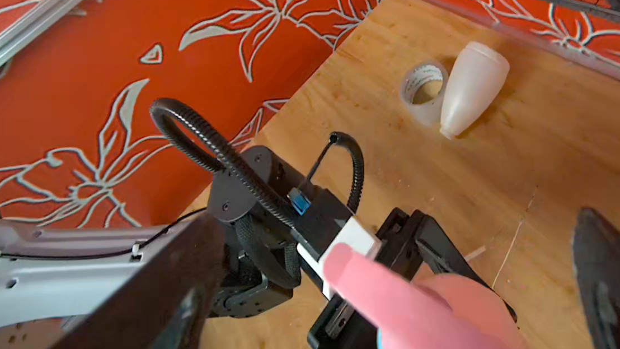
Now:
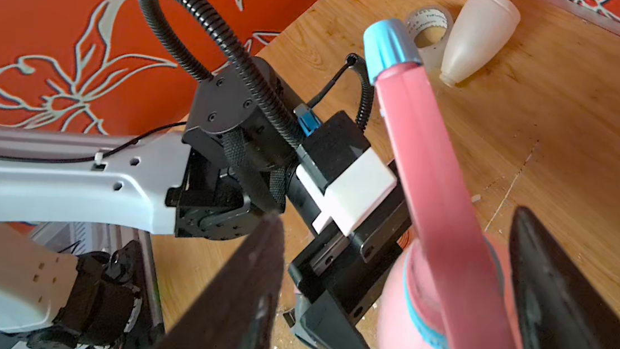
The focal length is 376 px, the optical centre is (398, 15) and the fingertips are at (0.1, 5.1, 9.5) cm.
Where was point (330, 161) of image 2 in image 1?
[319, 235]
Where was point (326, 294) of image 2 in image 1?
out of view
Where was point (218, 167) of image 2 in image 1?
[236, 250]
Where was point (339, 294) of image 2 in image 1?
out of view
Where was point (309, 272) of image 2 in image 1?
[325, 337]
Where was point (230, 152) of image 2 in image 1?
[242, 236]
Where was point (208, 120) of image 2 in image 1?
[223, 209]
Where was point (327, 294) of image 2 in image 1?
out of view
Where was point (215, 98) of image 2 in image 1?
[227, 189]
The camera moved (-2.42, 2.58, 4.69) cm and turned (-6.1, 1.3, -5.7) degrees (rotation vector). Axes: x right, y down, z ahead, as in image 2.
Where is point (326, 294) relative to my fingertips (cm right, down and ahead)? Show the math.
In image 1: out of view, so can't triangulate
Estimated depth ≈ 20.9 cm
Right of the camera ≈ -4.0 cm
Down from the camera ≈ 14.5 cm
From the fingertips = (right, down, depth) - fingertips = (-4.0, 14.5, 20.9) - (0.1, 5.1, 9.5) = (-4.1, 9.4, 11.4) cm
If I closed now, would that point be between the fingertips? no
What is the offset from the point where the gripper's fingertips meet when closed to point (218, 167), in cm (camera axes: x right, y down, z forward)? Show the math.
In image 1: (236, 250)
Lens distortion: small, but non-square pixels can throw off triangulation
Estimated depth ≈ 28.5 cm
Right of the camera ≈ -13.6 cm
Down from the camera ≈ 10.8 cm
From the fingertips = (right, down, depth) - fingertips = (-13.6, 10.8, 28.5) - (0.1, 5.1, 9.5) = (-13.7, 5.7, 19.0) cm
If I closed now, would that point be between the fingertips? no
